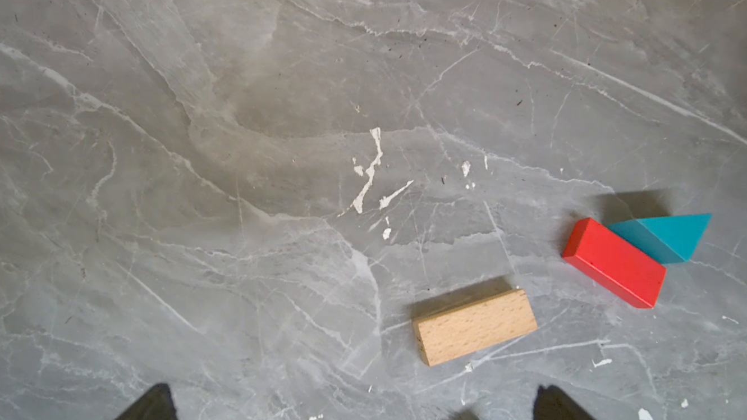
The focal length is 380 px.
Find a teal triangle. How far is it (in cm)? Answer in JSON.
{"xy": [677, 230], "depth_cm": 24.3}
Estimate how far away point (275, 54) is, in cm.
27.7
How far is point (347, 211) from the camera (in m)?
0.254
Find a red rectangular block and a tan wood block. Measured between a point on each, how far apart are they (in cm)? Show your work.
Red rectangular block: pixel (610, 261), depth ≈ 24.9 cm
Tan wood block: pixel (460, 331), depth ≈ 22.9 cm
Gap across the image ≈ 11.1 cm
Depth gap = 24.9 - 22.9 = 2.0 cm
Distance = √(gap across the image² + depth gap²) = √(11.1² + 2.0²) = 11.3 cm
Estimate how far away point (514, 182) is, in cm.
27.2
